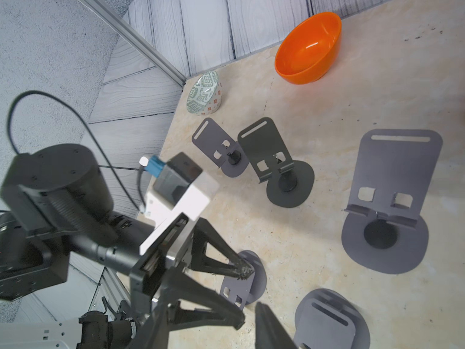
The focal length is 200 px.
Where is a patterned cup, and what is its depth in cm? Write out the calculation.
Pixel: (203, 101)
Edge pixels: (203, 115), (204, 73)
Size in pixels = √((204 − 203)² + (115 − 73)²) = 42 px
Physical size ≈ 11.9 cm
Distance from the camera = focal length × physical size ÷ size in pixels = 200 × 11.9 ÷ 42 = 56.7 cm
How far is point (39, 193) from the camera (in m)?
0.15
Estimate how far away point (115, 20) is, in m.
0.60
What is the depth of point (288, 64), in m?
0.39
